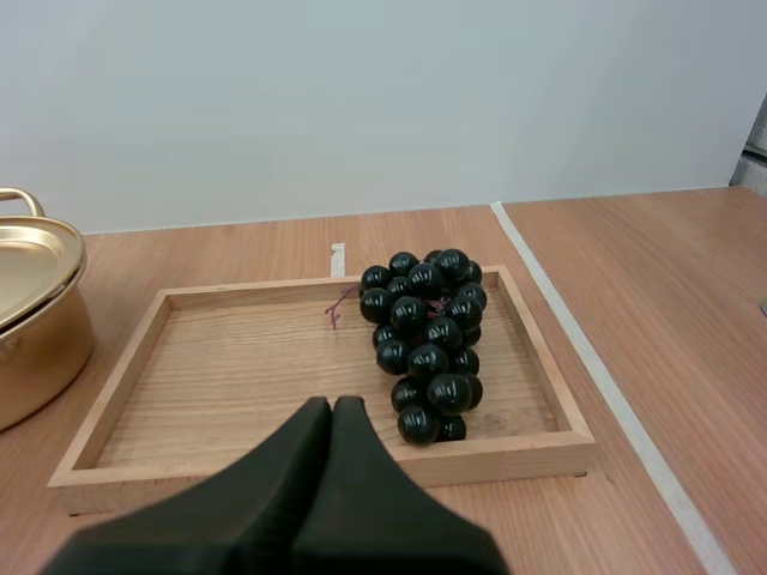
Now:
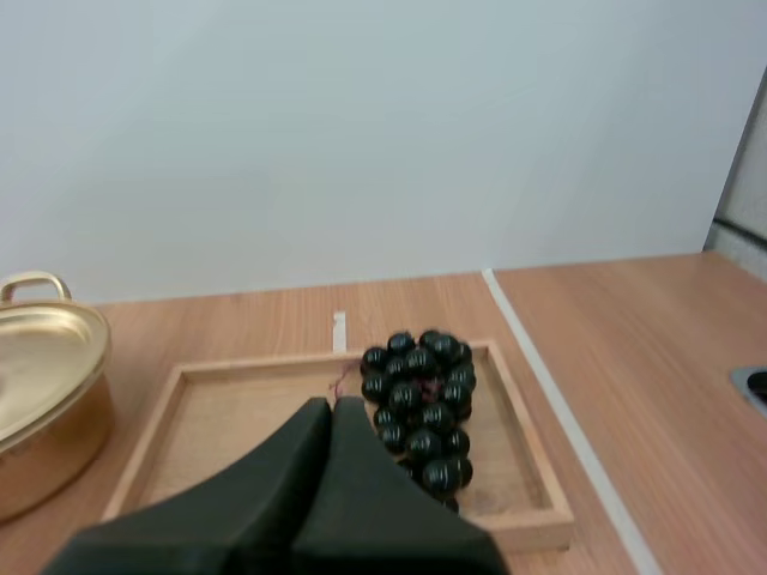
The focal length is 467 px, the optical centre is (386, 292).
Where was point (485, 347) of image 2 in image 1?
[495, 273]
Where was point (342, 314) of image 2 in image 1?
[341, 244]
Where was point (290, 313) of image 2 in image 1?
[285, 243]
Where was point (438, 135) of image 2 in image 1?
[447, 45]
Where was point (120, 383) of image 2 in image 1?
[102, 310]
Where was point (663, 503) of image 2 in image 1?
[689, 430]
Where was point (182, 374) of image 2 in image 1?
[167, 298]
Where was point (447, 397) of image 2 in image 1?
[455, 312]
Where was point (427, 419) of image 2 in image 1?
[432, 334]
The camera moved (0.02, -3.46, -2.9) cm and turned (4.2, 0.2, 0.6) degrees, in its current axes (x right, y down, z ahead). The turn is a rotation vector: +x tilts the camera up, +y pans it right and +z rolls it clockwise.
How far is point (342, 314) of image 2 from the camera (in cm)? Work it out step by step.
Same point in image 1: (341, 244)
Lens distortion: small
Corrected for the turn = (341, 244) rotated by (-4.2, -0.2, -0.6) degrees = (339, 279)
Parallax in y = 279 − 314 = -35 px
Pixels from centre = 279 − 292 = -13 px
Depth = (focal length × move down − pixels from centre × move ahead) ÷ parallax = (467 × (-3.46) − (-13) × (-2.9)) ÷ (-35) = (-1615.82 − 37.7) ÷ (-35) = -1653.52 ÷ (-35) = 47.2 cm
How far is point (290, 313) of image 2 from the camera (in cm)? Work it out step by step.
Same point in image 1: (285, 243)
Lens distortion: small
Corrected for the turn = (285, 243) rotated by (-4.2, -0.2, -0.6) degrees = (283, 278)
Parallax in y = 278 − 313 = -35 px
Pixels from centre = 278 − 292 = -14 px
Depth = (focal length × move down − pixels from centre × move ahead) ÷ parallax = (467 × (-3.46) − (-14) × (-2.9)) ÷ (-35) = (-1615.82 − 40.6) ÷ (-35) = -1656.42 ÷ (-35) = 47.3 cm
